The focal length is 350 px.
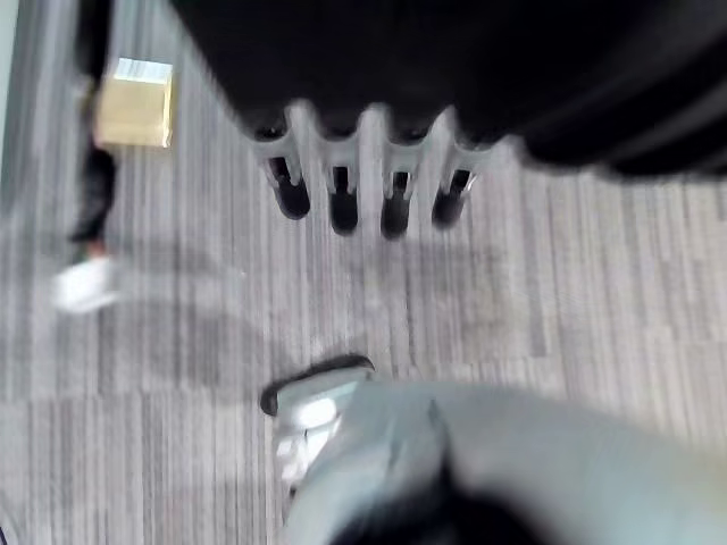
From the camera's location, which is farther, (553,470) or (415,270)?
(415,270)

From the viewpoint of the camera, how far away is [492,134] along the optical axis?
0.066m

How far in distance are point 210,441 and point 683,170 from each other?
2.043 feet

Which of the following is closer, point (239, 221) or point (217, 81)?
point (217, 81)

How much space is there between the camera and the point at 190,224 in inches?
21.91

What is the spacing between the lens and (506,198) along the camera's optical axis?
0.654 meters

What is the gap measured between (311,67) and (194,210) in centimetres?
57.3

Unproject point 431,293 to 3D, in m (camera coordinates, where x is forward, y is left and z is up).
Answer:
(0.617, -0.105, 0.000)

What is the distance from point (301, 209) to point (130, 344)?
505 millimetres

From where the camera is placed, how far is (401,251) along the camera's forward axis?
614mm

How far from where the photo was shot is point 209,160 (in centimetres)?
56.7

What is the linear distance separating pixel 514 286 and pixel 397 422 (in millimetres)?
489

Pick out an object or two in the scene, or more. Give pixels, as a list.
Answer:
- carton [136, 102]

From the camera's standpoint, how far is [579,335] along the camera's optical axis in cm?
66.4

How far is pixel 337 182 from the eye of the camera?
15.1 centimetres

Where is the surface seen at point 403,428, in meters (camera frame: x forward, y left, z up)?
(0.225, -0.021, -0.086)

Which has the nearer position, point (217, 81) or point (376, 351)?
point (217, 81)

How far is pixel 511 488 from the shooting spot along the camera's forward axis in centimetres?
17.8
